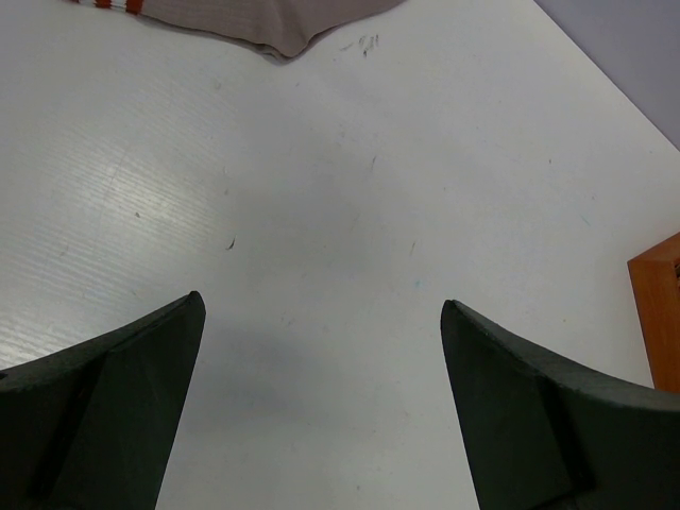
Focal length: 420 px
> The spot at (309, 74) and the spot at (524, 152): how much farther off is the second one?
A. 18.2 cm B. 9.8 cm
B
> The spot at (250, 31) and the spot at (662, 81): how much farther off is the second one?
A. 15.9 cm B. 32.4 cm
A
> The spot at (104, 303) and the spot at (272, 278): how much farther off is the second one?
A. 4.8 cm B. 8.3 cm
A
